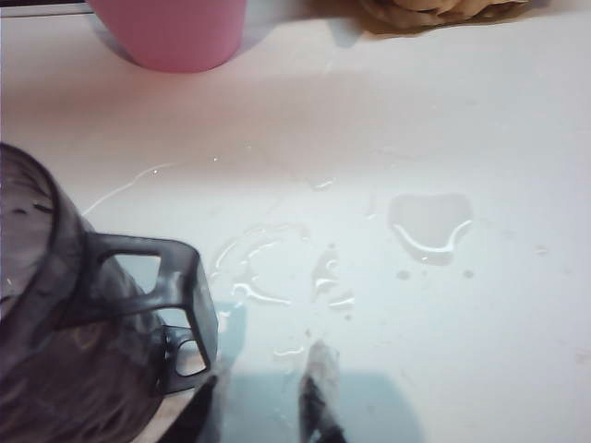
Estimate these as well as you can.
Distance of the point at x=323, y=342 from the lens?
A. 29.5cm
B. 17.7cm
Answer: B.
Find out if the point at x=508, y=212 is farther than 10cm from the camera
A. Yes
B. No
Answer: A.
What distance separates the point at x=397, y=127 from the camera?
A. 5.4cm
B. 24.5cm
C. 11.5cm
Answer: B.
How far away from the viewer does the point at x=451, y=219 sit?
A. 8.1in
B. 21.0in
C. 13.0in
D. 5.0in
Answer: A.
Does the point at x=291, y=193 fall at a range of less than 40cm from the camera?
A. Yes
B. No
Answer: A.
